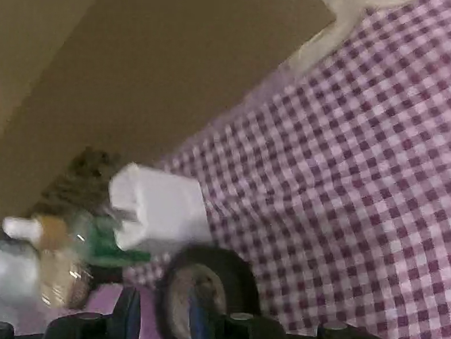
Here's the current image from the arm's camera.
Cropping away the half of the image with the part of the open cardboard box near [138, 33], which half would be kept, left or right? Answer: right
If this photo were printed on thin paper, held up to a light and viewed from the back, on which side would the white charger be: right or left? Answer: right
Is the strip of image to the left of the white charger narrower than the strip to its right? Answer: yes
